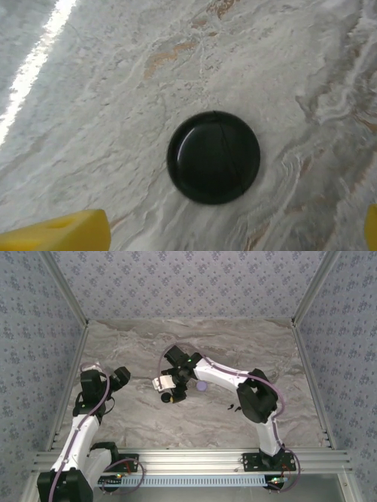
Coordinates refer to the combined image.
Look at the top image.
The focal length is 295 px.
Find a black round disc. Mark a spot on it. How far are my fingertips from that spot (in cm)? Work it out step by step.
Where the fingertips would meet: at (236, 218), depth ≈ 9.3 cm
Black round disc: at (213, 157), depth ≈ 15.0 cm
Ahead = object depth − fingertip depth = 15.0 − 9.3 = 5.7 cm
Right of the fingertips ≈ -1.1 cm
Down from the fingertips ≈ -1.0 cm
Straight-line distance = √(ahead² + right² + down²) = √(5.7² + (-1.1)² + (-1.0)²) = 5.9 cm
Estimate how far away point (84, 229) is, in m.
0.080
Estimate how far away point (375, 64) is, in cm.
19.1
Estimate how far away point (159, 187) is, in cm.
16.1
